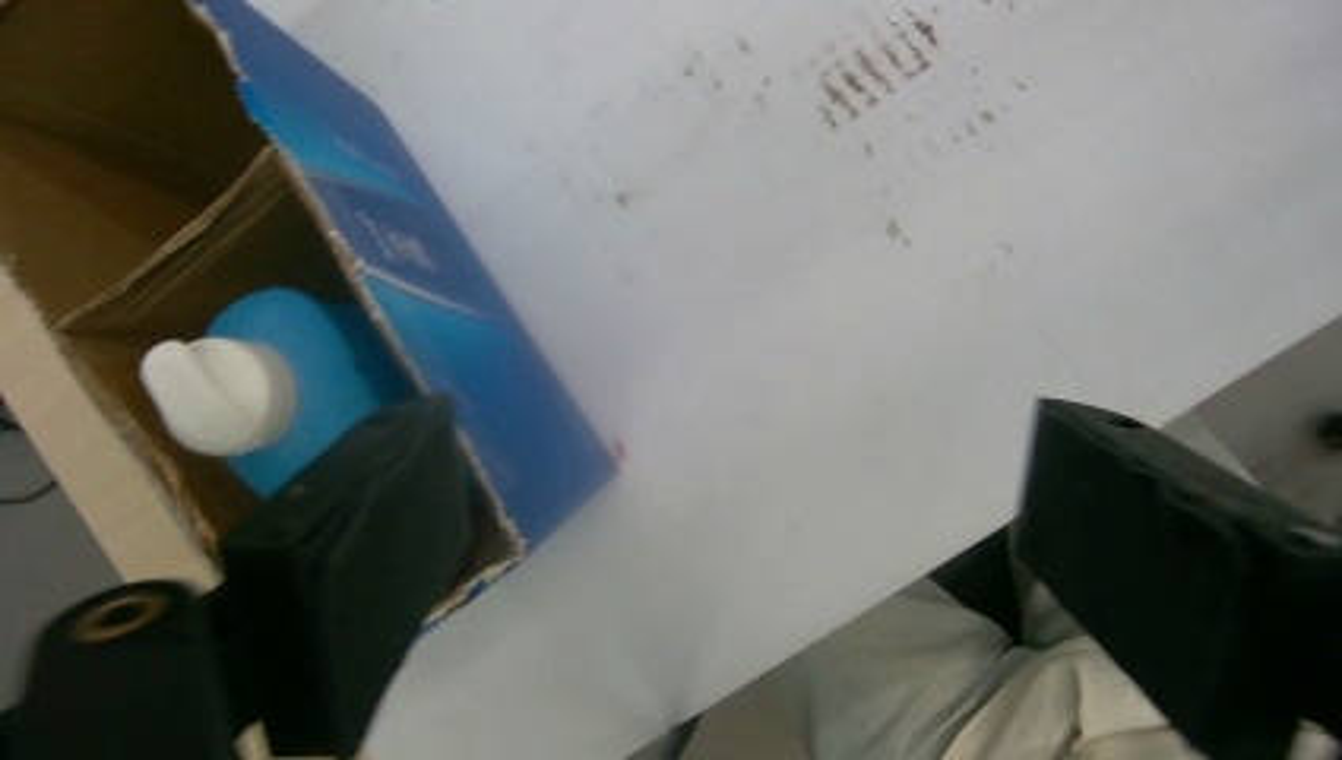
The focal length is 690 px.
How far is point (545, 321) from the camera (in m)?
0.38
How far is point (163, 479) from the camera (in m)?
0.23
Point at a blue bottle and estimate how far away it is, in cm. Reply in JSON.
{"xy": [299, 381], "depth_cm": 20.7}
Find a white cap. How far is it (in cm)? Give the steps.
Pixel: (213, 394)
Edges: (218, 337), (218, 457)
Size in the image = 457 - 337 = 120 px
Actual size: about 3.3 cm
Depth = focal length * actual size / size in the image = 690 * 3.3 / 120 = 19.0 cm
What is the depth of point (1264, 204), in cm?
34.5
